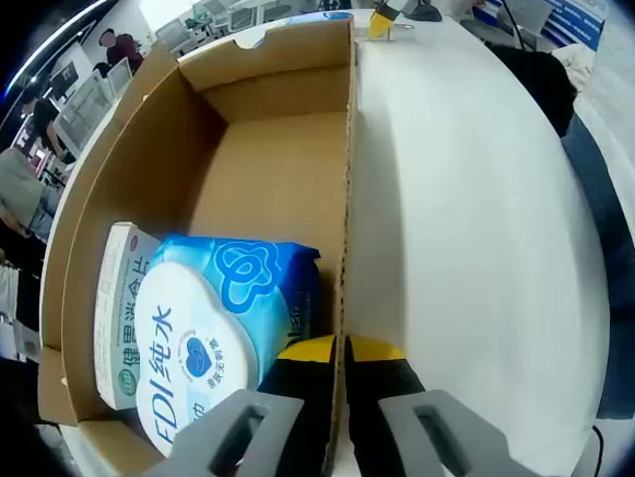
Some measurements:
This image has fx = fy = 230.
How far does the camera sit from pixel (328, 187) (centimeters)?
16.1

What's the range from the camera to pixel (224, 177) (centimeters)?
18.6

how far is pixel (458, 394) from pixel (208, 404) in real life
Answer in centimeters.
13.7

